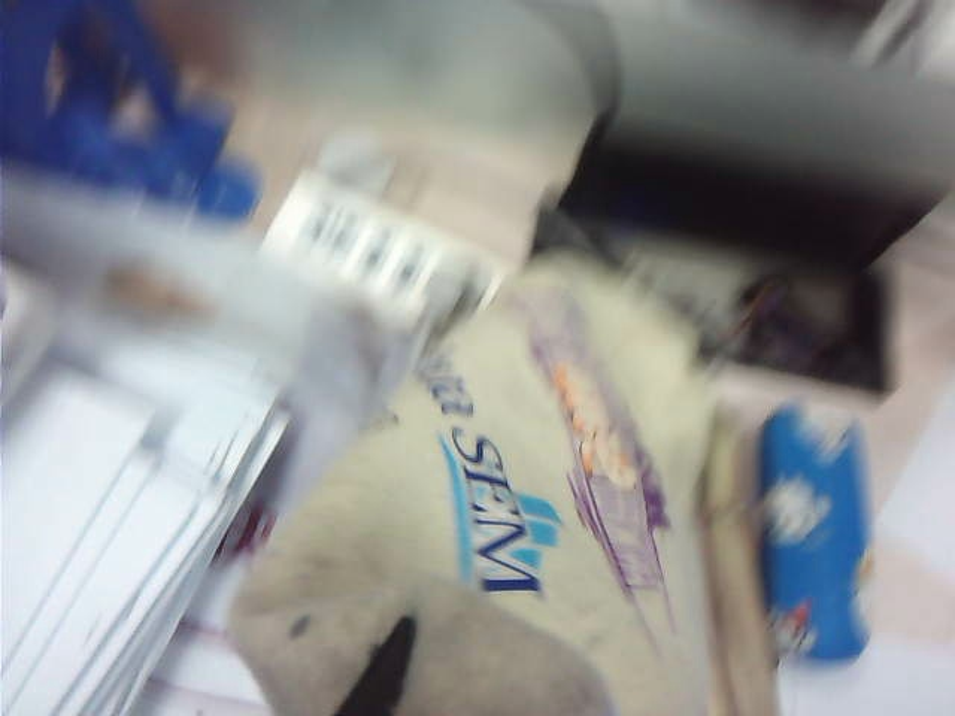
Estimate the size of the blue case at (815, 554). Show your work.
Physical size ≈ 14.0 cm
Edge pixels: (815, 425), (815, 658)
Size in the image = 658 - 425 = 233 px
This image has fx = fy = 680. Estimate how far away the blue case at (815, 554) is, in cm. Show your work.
Depth = focal length · physical size / size in the image = 680 · 14.0 / 233 = 40.9 cm
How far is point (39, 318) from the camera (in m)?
0.380
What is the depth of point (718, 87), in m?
0.410
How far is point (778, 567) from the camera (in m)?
0.406
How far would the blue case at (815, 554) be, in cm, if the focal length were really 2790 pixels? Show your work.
Depth = focal length · physical size / size in the image = 2790 · 14.0 / 233 = 167.6 cm
